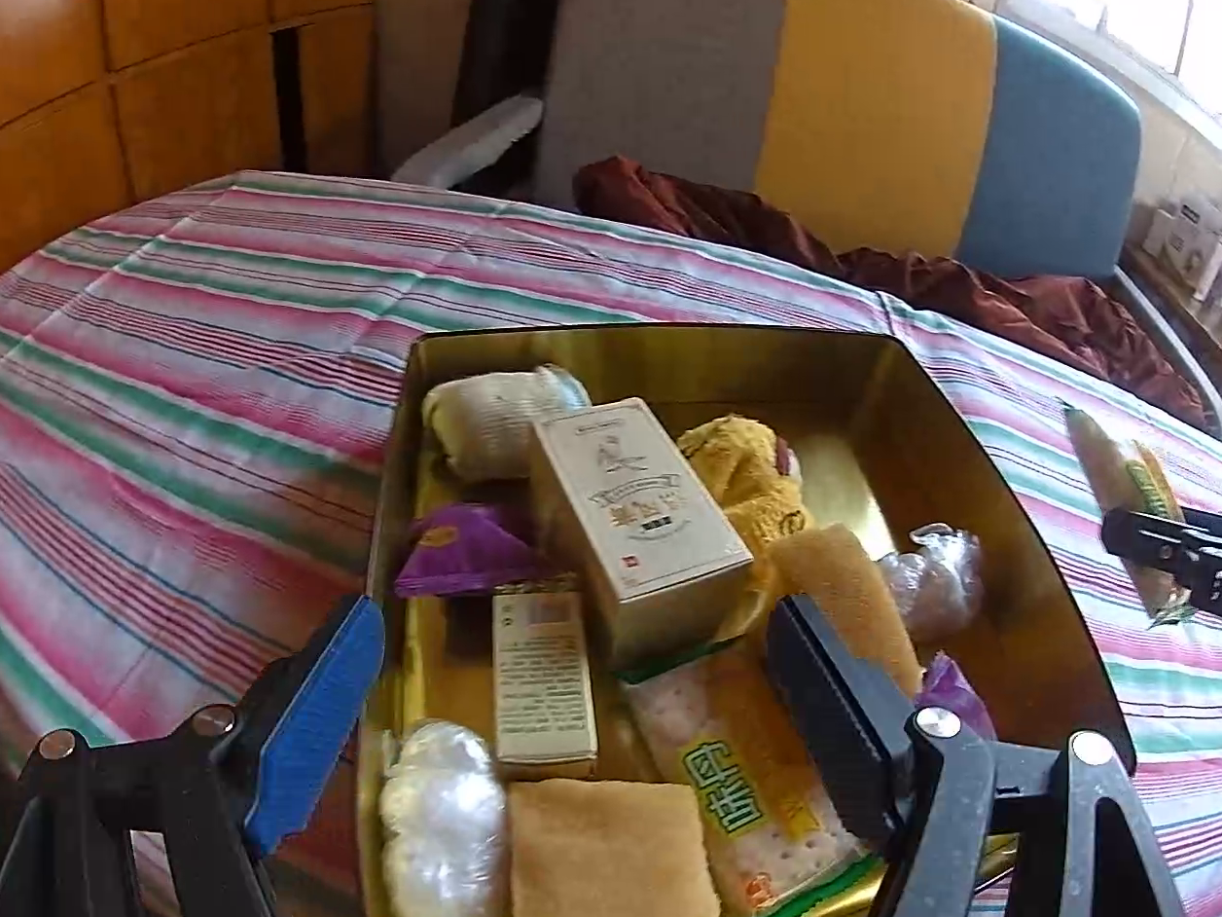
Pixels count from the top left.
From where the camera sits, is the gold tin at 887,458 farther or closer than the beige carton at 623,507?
farther

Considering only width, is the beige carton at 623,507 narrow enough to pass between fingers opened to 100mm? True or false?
True.

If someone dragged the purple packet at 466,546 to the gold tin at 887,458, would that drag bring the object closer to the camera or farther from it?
farther

